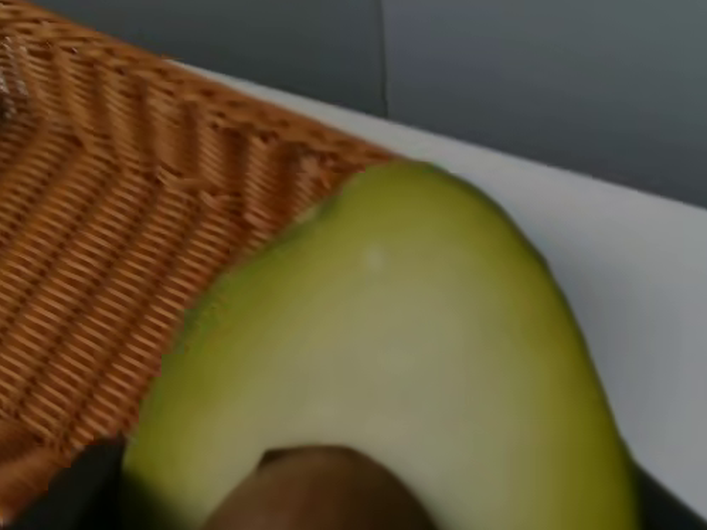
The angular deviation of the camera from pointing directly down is 23°.
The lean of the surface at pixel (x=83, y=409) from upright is 89°.
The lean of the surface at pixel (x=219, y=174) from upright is 18°.
